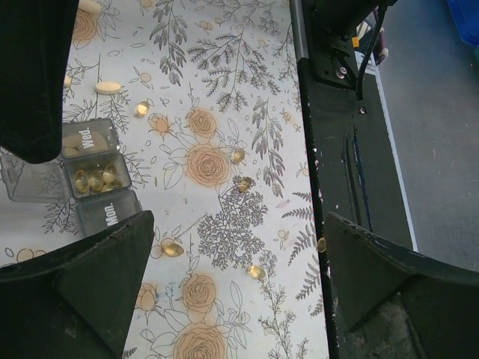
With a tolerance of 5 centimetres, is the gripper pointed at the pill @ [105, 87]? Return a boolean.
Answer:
False
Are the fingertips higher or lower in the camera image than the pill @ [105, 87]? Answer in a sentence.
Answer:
In the camera image, the fingertips appear lower than the pill @ [105, 87].
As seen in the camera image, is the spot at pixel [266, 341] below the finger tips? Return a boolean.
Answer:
True.
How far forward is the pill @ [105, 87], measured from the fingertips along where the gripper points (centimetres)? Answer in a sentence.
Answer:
The forward offset of the pill @ [105, 87] from the gripper's fingertips along the approach axis is 13.0 centimetres.
